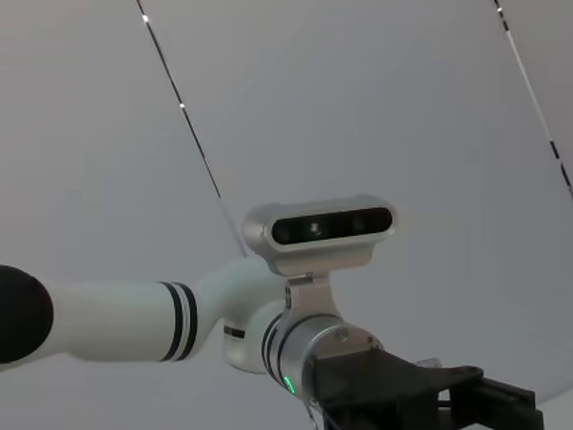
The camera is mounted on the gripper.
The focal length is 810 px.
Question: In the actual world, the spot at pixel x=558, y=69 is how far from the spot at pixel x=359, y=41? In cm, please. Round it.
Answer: 23

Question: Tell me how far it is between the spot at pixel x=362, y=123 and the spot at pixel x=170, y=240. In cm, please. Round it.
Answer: 26

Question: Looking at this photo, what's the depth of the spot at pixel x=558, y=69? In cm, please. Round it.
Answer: 92

